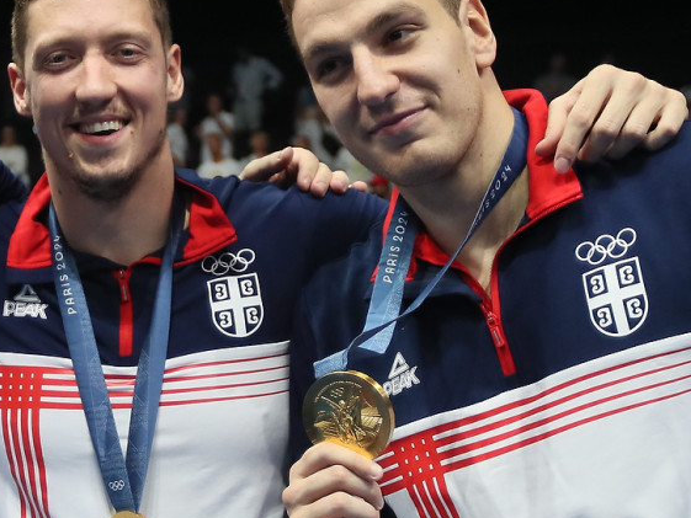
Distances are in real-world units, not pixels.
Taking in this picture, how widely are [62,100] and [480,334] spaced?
906mm

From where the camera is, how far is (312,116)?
14.8 m

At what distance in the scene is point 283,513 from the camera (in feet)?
8.17

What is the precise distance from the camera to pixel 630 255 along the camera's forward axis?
2127 mm

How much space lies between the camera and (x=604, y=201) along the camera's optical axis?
7.14ft

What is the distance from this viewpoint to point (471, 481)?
2.13m

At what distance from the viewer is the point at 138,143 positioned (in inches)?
98.8

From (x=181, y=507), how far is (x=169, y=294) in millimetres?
387

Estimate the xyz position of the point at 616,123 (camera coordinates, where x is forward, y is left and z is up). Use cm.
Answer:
(215, -40, 20)

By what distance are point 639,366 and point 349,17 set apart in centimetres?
69

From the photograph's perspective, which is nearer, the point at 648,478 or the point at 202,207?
the point at 648,478

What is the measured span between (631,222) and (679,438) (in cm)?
33

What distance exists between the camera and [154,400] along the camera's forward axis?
242cm

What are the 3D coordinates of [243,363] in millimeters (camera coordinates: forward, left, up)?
(2516, 186, -191)

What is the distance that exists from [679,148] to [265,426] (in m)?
0.85

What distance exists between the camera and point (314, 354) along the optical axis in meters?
2.39

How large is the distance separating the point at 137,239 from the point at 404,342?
62 centimetres

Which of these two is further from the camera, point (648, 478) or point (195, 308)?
point (195, 308)

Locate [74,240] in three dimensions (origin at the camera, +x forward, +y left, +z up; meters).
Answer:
(2.58, 0.51, 0.04)

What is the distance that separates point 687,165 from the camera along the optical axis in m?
2.16
